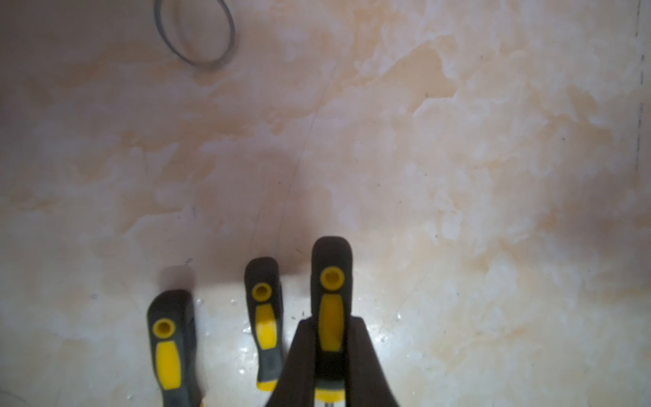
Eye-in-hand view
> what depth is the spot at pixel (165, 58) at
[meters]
Its depth is about 0.098 m.
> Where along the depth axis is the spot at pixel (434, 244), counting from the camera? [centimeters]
It's roughly 13.4 cm from the lens.
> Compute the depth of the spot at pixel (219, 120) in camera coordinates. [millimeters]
Roughly 105 mm.
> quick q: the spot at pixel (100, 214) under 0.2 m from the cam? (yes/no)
yes
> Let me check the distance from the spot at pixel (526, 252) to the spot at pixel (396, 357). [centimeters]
That's roughly 10.5 cm.
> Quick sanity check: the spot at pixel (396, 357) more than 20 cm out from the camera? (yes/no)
no
